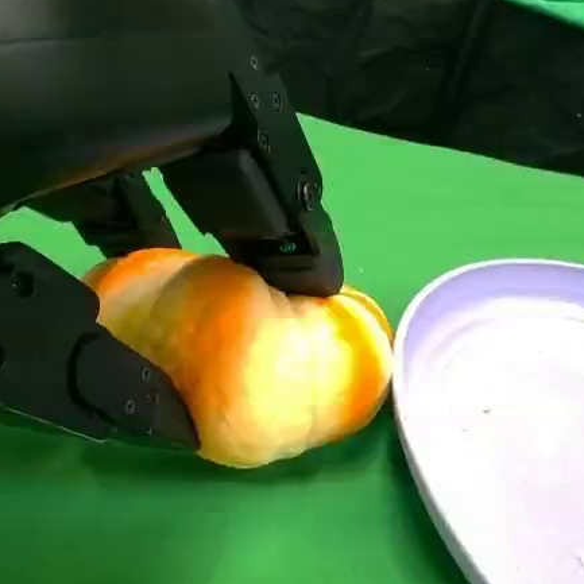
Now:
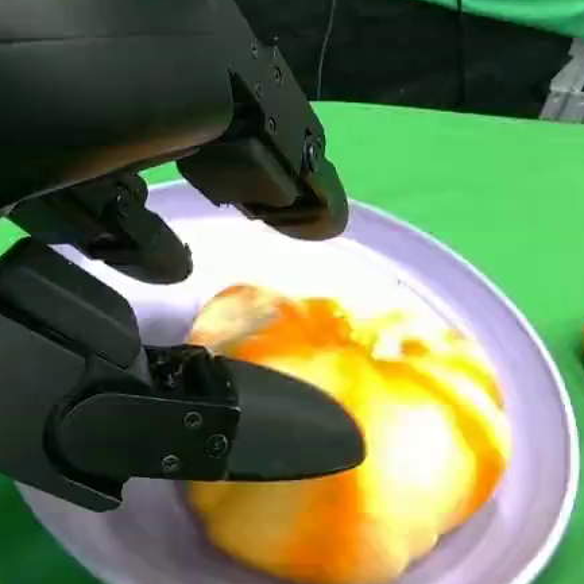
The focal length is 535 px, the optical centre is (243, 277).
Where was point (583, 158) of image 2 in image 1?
out of view
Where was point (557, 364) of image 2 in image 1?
out of view
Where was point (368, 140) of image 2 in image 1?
out of view
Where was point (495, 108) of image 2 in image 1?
out of view
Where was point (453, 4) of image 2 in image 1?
out of view
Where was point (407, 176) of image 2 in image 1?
out of view
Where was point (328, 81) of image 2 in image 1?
out of view
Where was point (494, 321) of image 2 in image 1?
out of view
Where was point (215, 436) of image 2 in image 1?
on the gripper
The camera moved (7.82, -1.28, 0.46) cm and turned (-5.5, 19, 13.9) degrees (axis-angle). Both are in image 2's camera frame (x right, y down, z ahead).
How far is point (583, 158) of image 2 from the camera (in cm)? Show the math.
Same point in image 1: out of view, so can't triangulate
Depth ≈ 43.1 cm
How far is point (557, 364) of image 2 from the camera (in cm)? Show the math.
Same point in image 1: out of view, so can't triangulate
Depth ≈ 22.7 cm
